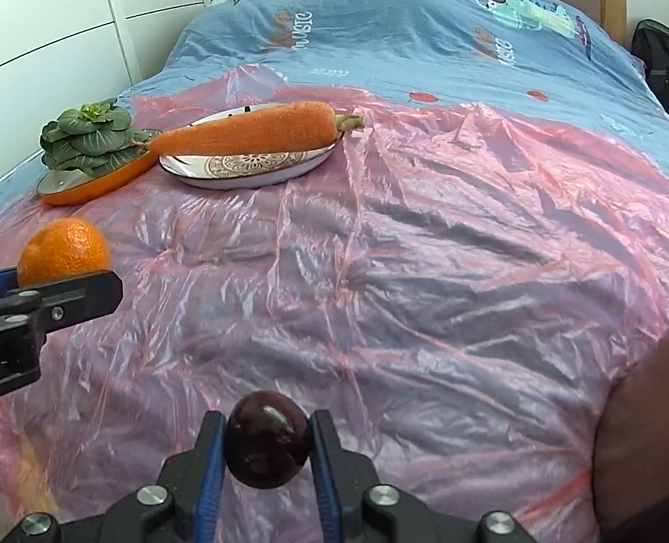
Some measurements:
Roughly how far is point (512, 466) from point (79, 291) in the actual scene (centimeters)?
19.0 cm
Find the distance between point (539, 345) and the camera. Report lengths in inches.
7.1 in
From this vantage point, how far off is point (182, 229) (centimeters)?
27.7 cm
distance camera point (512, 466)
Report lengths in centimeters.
14.0 cm
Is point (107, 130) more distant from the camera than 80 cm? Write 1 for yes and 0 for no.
0
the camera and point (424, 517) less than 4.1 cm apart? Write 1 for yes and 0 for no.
0
